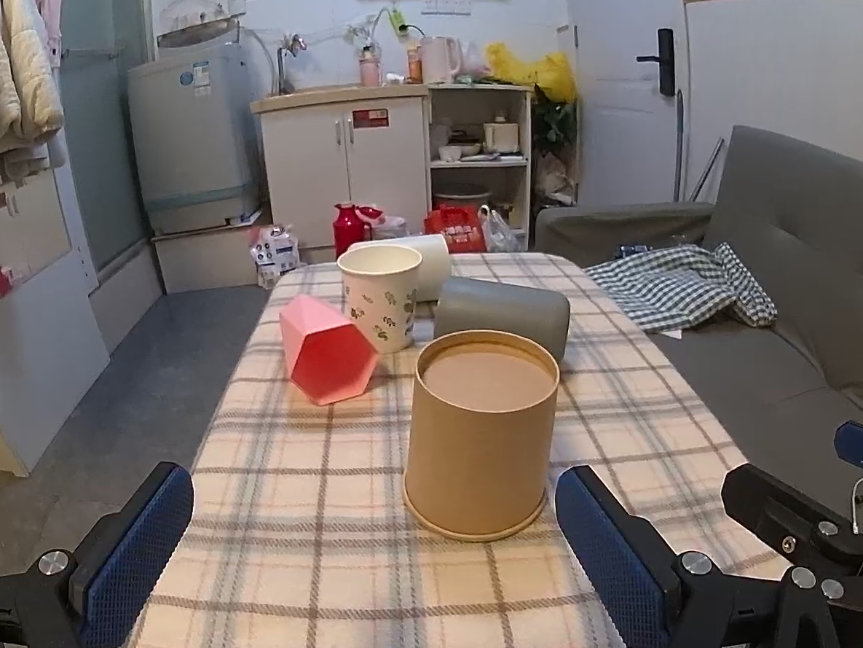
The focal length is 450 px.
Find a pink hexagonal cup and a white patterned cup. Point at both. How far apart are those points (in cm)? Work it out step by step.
Pink hexagonal cup: at (330, 359), depth ≈ 33.1 cm
White patterned cup: at (379, 274), depth ≈ 35.7 cm
Offset in the image plane ≈ 7.6 cm
Depth offset = 35.7 - 33.1 = 2.6 cm
Distance = √(offset in the image plane² + depth offset²) = √(7.6² + 2.6²) = 8.0 cm
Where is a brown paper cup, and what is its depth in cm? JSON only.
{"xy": [484, 389], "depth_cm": 21.6}
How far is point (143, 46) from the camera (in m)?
1.68
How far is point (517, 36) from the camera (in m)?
1.86
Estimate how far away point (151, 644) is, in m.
0.17
